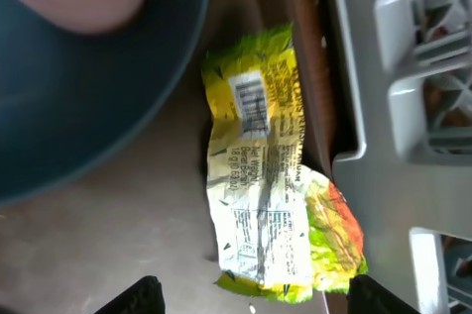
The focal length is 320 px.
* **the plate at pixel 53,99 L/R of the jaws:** left
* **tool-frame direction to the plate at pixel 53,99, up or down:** up
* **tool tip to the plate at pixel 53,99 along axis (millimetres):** 79
